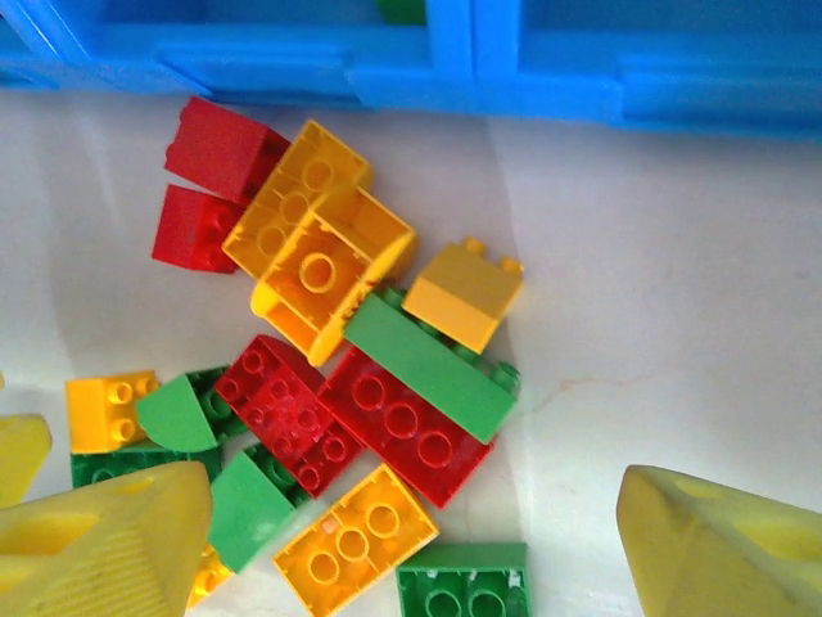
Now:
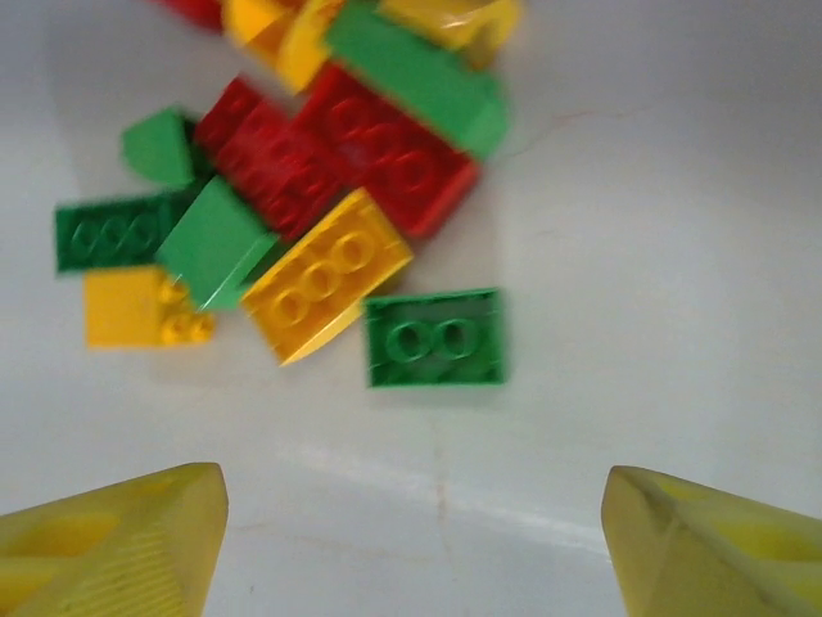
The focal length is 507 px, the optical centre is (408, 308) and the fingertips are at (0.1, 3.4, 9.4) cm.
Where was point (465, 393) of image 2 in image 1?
out of view
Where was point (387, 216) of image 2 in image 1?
[413, 489]
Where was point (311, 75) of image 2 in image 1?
[331, 350]
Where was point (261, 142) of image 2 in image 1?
[283, 406]
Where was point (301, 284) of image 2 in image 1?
[331, 546]
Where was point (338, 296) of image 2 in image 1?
[370, 561]
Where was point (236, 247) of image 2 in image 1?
[266, 510]
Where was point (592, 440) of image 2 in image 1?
out of view
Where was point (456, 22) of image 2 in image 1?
[473, 329]
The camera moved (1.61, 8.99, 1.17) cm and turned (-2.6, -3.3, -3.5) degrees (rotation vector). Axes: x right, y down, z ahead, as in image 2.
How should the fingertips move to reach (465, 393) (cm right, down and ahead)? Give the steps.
Match in image 1: out of view, so can't triangulate
Estimated depth ≈ 18.9 cm
Right of the camera = (x - centre x) · depth / focal length = (465 - 408) · 18.9 / 507 = 2.1 cm
Down from the camera = (y - centre y) · depth / focal length = (393 - 308) · 18.9 / 507 = 3.2 cm
Offset = (right, down, depth) - fingertips = (2.1, 3.2, 18.9) - (0.1, 3.4, 9.4) = (2.0, -0.2, 9.5) cm
Would the fingertips close on that exact spot? no
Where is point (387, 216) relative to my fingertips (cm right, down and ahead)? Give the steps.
Match in image 1: (413, 489)
Lens distortion: small
Corrected for the turn = (413, 489) rotated by (2.6, 3.3, 3.5) degrees = (432, 465)
Shift in y = 465 - 216 = 249 px
Pixels from centre = 465 - 308 = 157 px
Depth = (focal length · move down - pixels from centre · move ahead) / shift = (507 · 8.99 - 157 · 1.17) / 249 = (4557.93 - 183.69) / 249 = 4374.24 / 249 = 17.6 cm
Right of the camera = (x - centre x) · depth / focal length = (387 - 408) · 17.6 / 507 = -0.7 cm
Down from the camera = (y - centre y) · depth / focal length = (216 - 308) · 17.6 / 507 = -3.2 cm
Offset = (right, down, depth) - fingertips = (-0.7, -3.2, 17.6) - (0.1, 3.4, 9.4) = (-0.8, -6.6, 8.2) cm
Would the fingertips close on that exact spot? no
